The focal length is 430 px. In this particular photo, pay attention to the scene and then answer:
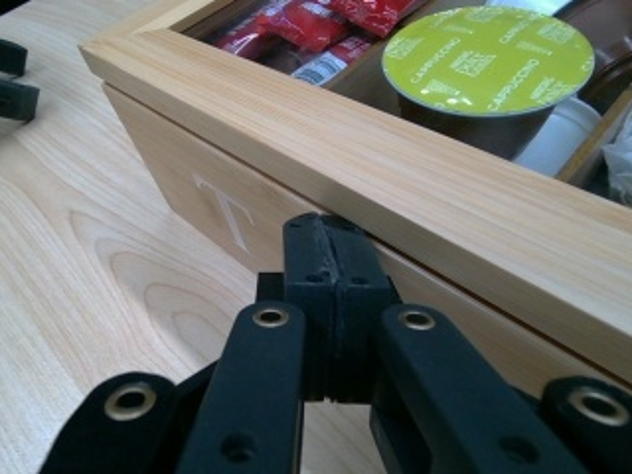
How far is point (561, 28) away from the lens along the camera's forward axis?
4.82 inches

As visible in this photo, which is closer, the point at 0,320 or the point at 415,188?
the point at 415,188

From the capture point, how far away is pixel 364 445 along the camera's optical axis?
14.0 cm

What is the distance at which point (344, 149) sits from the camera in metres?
0.087

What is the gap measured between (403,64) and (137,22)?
0.098 m

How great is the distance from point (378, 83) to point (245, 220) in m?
0.066

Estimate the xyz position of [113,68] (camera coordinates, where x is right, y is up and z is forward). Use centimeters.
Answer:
(-6.7, 5.6, 13.7)

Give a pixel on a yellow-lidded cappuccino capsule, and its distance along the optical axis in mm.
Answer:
(486, 52), 119 mm

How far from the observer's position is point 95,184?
0.767ft

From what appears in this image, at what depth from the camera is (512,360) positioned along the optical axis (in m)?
0.084

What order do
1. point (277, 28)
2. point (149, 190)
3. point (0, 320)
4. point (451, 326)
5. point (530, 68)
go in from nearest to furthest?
point (451, 326) < point (530, 68) < point (277, 28) < point (0, 320) < point (149, 190)

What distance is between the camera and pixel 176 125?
0.445 ft

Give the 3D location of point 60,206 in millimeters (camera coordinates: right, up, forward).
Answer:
(-142, 17, 227)

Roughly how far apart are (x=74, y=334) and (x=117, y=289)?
0.085 ft

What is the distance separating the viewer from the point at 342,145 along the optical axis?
8.8 centimetres

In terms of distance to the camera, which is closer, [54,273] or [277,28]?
[277,28]

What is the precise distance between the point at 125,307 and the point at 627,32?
0.220 m

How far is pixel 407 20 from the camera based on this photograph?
152 millimetres
